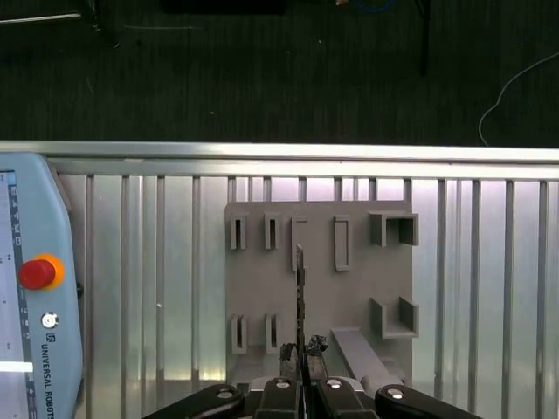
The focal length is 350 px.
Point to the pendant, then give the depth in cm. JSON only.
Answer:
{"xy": [27, 219], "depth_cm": 34.4}

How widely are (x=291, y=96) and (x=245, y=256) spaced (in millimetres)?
931

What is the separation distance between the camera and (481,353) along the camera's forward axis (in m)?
0.394

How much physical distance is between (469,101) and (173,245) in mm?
1225

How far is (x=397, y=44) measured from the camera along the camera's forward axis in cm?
120.4

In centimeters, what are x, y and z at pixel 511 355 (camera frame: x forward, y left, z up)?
(39.5, -26.9, -16.3)

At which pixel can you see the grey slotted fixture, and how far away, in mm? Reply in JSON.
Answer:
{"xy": [262, 293], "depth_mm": 382}

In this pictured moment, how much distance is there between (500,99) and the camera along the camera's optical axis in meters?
1.216

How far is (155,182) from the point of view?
385 millimetres

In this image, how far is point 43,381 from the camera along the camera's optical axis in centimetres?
34.9

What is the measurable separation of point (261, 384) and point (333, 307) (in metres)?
0.279

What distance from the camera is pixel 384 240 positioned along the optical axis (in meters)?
0.348

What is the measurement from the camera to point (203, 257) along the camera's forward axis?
38.5cm

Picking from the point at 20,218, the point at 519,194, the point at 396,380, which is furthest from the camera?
the point at 519,194

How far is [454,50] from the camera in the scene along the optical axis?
1.212 metres

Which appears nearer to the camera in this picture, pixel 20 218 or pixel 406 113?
pixel 20 218

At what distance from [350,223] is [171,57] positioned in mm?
1075

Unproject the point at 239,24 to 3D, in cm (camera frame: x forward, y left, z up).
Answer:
(118.6, 13.3, 65.7)

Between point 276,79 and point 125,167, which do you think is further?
point 276,79

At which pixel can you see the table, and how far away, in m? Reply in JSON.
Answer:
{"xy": [490, 288], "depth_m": 0.393}
